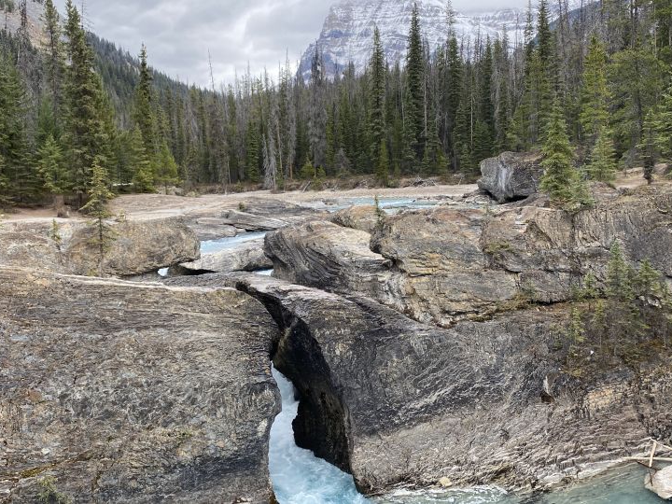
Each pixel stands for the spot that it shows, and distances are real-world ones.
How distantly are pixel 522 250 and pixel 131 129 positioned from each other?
46614 millimetres

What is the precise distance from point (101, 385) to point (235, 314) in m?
3.78

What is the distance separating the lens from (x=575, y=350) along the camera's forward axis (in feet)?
49.2

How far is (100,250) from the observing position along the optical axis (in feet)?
65.2

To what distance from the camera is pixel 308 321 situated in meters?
13.8

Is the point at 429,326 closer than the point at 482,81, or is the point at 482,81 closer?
the point at 429,326

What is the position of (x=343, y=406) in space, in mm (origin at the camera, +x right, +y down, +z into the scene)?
(203, 4086, 13804)

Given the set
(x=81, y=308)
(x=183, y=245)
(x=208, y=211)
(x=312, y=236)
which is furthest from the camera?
(x=208, y=211)

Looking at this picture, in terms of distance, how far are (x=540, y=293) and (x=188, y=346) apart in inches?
419

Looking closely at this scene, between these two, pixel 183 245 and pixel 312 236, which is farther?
pixel 183 245

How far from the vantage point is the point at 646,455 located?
12708mm

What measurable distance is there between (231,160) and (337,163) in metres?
18.0

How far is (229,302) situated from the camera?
14.3 m

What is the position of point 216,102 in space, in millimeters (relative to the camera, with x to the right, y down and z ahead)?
(-18259, -22763, 78897)

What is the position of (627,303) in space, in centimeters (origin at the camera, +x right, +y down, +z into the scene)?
(851, 151, 1540)

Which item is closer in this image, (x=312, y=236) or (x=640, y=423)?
(x=640, y=423)

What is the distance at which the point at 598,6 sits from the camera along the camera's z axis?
75966 mm

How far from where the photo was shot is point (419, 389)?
14.1 m

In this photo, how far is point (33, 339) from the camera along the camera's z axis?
470 inches

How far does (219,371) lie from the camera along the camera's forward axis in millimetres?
12999

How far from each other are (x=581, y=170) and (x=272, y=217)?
20.1 meters

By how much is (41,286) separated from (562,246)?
15287mm

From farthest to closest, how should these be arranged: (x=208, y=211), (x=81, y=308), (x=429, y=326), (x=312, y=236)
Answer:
(x=208, y=211)
(x=312, y=236)
(x=429, y=326)
(x=81, y=308)
